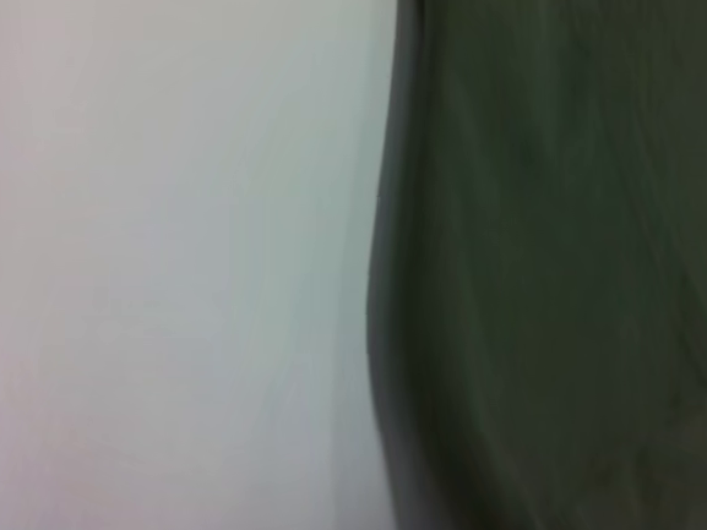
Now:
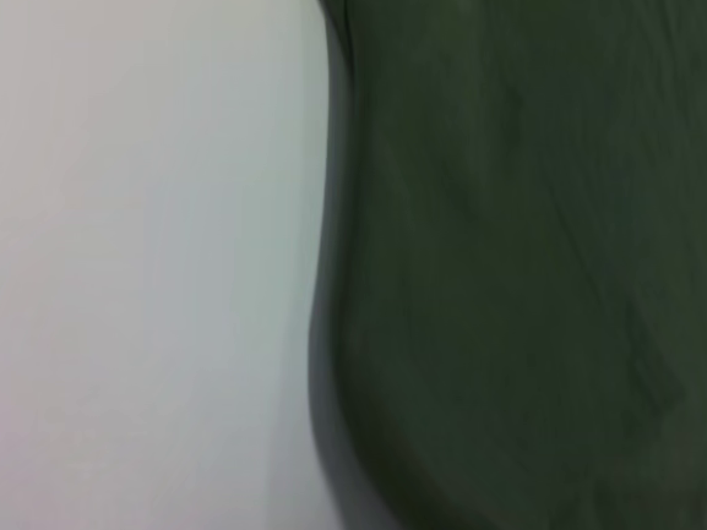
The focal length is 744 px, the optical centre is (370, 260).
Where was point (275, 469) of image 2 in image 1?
[325, 397]
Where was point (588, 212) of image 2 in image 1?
[648, 174]
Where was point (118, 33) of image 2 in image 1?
out of view
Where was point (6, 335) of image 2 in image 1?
[67, 231]
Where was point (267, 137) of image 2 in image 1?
[334, 59]
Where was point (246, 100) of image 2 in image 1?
[315, 18]
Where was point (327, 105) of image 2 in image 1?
[395, 33]
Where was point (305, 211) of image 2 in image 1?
[368, 139]
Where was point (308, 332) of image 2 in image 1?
[364, 263]
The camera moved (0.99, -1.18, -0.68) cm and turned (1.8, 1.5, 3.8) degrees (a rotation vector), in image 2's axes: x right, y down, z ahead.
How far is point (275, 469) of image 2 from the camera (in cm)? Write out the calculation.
Same point in image 1: (325, 397)
Lens distortion: small
With the camera's turn undone = (325, 397) rotated by (-1.8, -1.5, -3.8) degrees = (315, 425)
Parallax in y = 425 - 469 = -44 px
Pixels from centre = 425 - 260 = 165 px
Depth = (focal length * move down - pixels from centre * move ahead) / parallax = (744 * (-1.18) - 165 * (-0.68)) / (-44) = (-877.92 - (-112.2)) / (-44) = -765.72 / (-44) = 17.4 cm
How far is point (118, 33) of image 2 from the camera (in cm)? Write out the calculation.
Same point in image 1: out of view, so can't triangulate
Depth ≈ 17.4 cm
